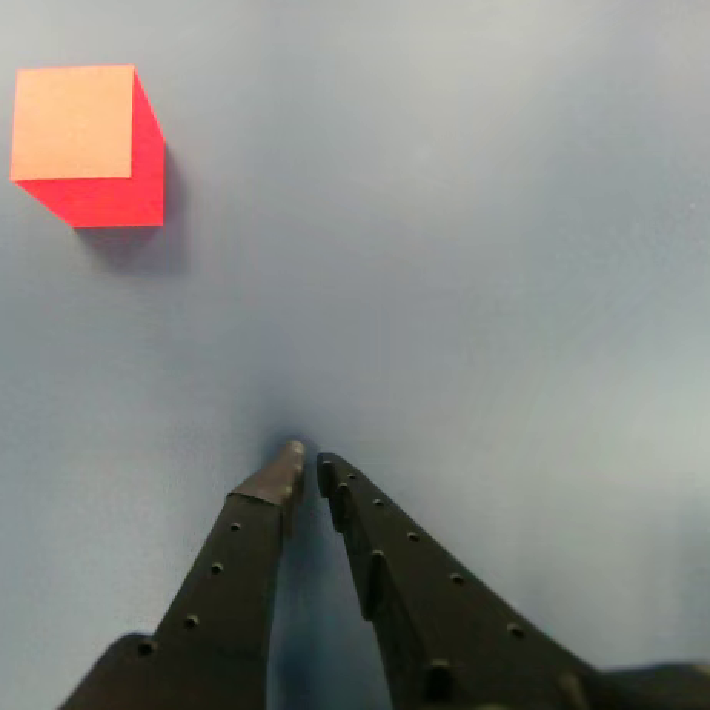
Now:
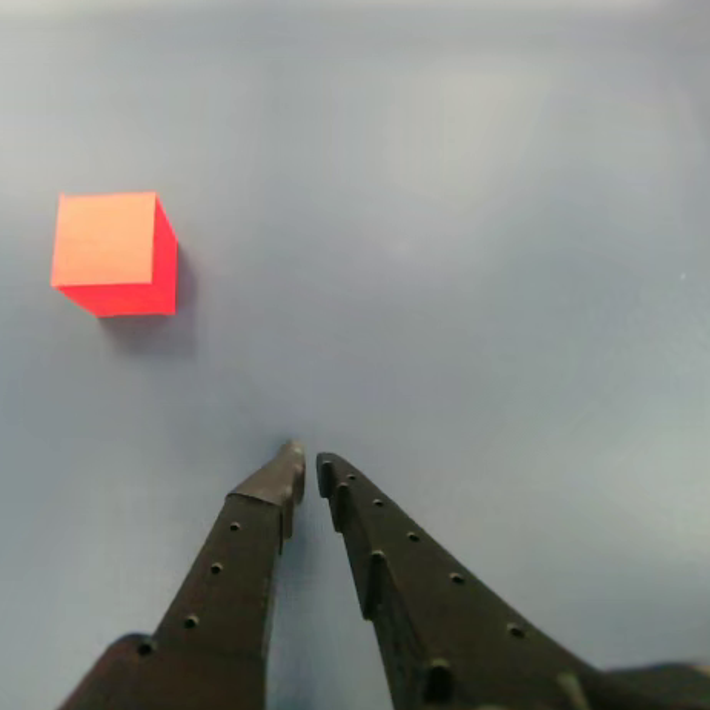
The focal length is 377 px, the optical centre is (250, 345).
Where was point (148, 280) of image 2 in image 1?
moved
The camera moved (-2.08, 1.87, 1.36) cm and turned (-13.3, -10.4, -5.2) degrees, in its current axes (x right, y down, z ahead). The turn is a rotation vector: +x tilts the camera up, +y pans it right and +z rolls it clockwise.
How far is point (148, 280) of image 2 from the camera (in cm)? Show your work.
In image 1: it moved, so can't triangulate
Estimated depth ≈ 13.1 cm
